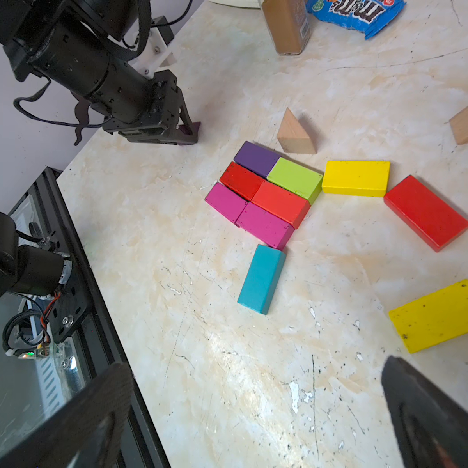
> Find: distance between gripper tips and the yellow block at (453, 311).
approximately 17.4 cm
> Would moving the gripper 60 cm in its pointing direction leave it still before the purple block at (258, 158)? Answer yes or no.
no
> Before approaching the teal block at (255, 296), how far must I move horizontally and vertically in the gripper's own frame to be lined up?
left by 0.2 cm / down by 8.8 cm
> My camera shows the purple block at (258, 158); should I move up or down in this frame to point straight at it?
up
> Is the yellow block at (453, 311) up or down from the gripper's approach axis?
down
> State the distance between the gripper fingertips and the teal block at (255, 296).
approximately 16.7 cm
